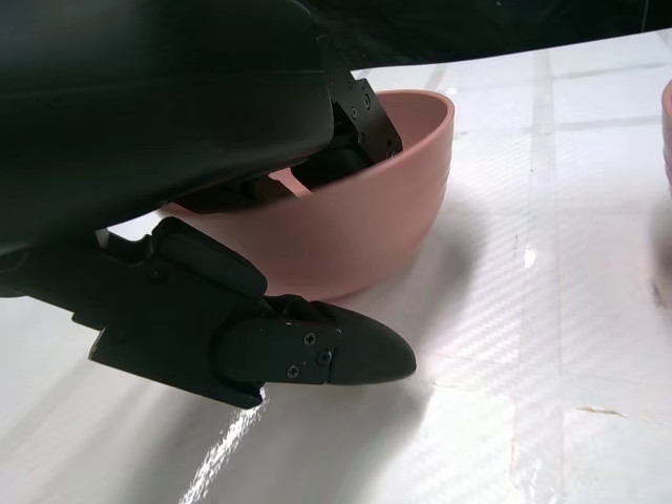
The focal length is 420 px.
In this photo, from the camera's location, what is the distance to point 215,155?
6.8 cm

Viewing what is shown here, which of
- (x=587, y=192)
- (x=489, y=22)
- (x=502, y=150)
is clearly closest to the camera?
(x=587, y=192)

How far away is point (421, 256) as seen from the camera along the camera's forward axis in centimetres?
19.1

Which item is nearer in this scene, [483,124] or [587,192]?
[587,192]

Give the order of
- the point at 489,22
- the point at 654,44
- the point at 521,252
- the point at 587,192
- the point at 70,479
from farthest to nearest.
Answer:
the point at 489,22 → the point at 654,44 → the point at 587,192 → the point at 521,252 → the point at 70,479

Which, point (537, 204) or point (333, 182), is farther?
point (537, 204)

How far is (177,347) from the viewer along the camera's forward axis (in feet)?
0.267

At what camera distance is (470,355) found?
0.461 ft

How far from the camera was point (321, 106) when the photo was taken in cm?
8.6

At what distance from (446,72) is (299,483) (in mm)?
405

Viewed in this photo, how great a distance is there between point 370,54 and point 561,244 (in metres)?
0.699

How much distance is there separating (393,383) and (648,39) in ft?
1.296

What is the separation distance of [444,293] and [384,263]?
4.1cm

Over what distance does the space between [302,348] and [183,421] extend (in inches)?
3.10

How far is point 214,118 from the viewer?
66 mm

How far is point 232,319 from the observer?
8.8 cm

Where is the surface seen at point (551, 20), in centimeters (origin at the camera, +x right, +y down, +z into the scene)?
(34.1, -37.6, 66.8)

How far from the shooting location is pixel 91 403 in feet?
0.537

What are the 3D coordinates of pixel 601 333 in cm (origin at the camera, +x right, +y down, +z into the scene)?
(8.5, 2.7, 13.6)

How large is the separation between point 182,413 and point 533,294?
5.38 inches

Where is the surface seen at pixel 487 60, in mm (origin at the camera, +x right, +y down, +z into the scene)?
(148, -194, 417)

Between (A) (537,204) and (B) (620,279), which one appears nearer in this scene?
(B) (620,279)

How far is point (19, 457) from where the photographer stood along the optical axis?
15.4 cm
